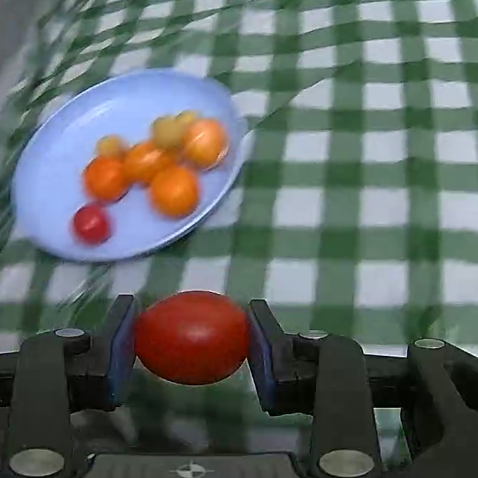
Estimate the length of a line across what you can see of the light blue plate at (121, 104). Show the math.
Physical span ≈ 19.6 cm
Edges: (19, 223), (236, 110)
Span in pixels = sqrt((236 - 19)^2 + (223 - 110)^2) = 245 px
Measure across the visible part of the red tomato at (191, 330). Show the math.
Physical span ≈ 2.4 cm
Edges: (191, 291), (191, 384)
Span in pixels = 384 - 291 = 93 px
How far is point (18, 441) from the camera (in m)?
0.06
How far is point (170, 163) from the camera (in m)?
0.41
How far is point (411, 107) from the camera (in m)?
0.40
